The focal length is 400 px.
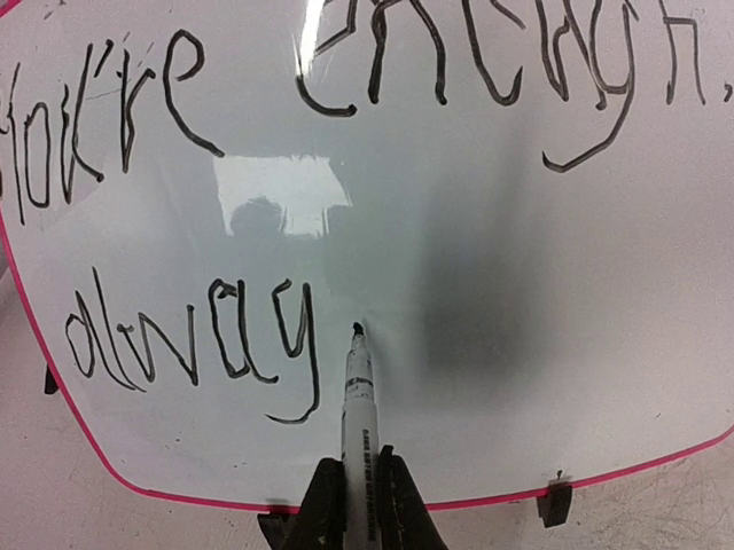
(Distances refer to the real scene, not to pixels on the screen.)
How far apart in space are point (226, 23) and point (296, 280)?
98mm

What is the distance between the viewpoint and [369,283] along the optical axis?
14.3cm

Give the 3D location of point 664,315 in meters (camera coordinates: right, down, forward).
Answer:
(0.134, 0.017, 0.137)

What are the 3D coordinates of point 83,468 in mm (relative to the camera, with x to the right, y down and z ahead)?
(-233, 162, 252)

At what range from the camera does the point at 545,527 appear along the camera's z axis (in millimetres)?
174

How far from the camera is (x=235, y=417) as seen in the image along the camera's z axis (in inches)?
6.80

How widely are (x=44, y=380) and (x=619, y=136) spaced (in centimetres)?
48.3

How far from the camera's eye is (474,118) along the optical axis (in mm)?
119

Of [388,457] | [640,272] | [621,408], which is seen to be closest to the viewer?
[388,457]

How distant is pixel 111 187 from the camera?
137 millimetres

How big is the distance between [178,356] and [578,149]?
18.3 cm

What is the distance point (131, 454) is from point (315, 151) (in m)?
0.205

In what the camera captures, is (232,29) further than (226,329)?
No

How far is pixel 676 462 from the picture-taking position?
18.3 centimetres

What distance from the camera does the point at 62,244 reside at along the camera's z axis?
0.489 feet

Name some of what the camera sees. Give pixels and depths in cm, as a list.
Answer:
- small rectangular red-rimmed whiteboard [551, 287]: 13.7 cm
- white-barrelled black-tipped marker [359, 395]: 10.8 cm

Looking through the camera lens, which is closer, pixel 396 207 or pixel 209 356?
pixel 396 207

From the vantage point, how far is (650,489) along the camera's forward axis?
7.06 inches
